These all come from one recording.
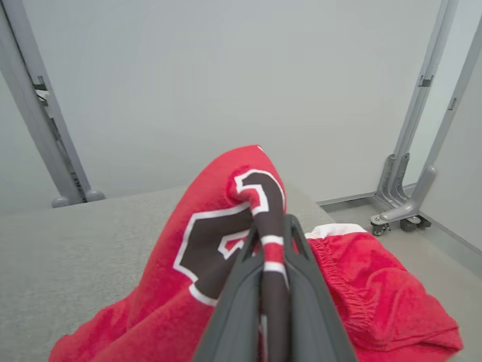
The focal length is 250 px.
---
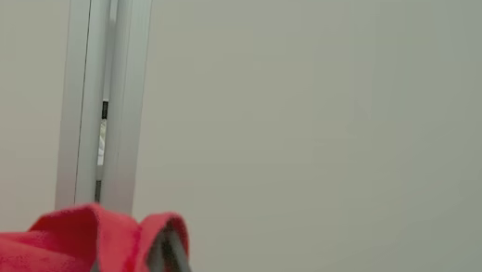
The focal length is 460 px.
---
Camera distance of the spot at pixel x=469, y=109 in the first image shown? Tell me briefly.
Looks like 0.559 m.
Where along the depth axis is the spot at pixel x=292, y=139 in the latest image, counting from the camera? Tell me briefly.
I'd estimate 0.418 m.
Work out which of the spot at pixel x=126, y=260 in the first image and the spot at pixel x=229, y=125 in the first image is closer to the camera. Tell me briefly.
It looks like the spot at pixel x=126, y=260 in the first image is nearer.
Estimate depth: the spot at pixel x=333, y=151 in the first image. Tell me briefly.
Estimated at 0.747 m.
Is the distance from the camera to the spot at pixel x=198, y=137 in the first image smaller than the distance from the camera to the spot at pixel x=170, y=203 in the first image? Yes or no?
no
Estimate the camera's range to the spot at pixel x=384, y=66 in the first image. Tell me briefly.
The spot at pixel x=384, y=66 in the first image sits about 0.668 m away.
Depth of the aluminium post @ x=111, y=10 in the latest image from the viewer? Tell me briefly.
Approximately 0.402 m.
